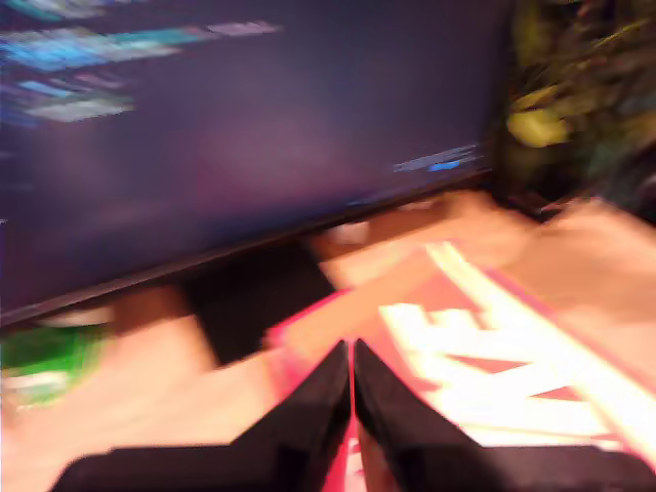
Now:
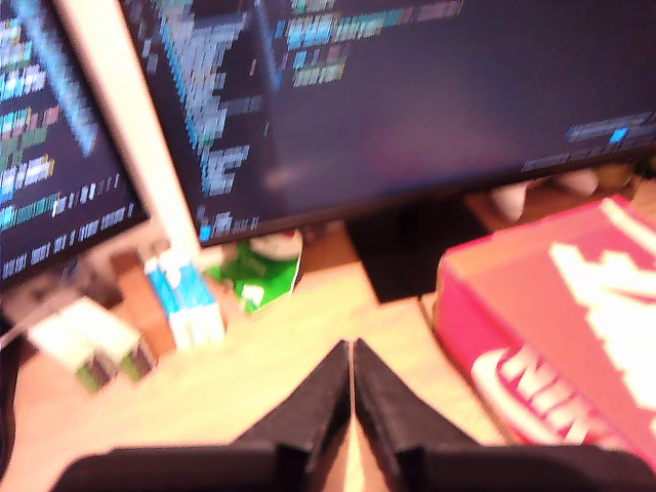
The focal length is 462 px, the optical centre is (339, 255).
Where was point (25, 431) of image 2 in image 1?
out of view
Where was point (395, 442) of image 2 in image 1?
on the gripper
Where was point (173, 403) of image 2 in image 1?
out of view
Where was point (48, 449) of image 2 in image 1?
out of view
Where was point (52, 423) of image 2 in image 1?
out of view
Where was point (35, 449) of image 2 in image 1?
out of view
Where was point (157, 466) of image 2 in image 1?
on the gripper
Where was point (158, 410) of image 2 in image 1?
out of view
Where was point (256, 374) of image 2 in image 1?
out of view
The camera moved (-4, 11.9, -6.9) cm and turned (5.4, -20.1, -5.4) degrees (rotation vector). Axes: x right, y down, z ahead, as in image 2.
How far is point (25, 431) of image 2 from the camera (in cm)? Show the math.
Same point in image 1: out of view, so can't triangulate
Depth ≈ 43.2 cm
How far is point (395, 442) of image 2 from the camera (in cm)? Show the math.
Same point in image 1: it moves with the camera, so can't triangulate
Depth ≈ 7.9 cm
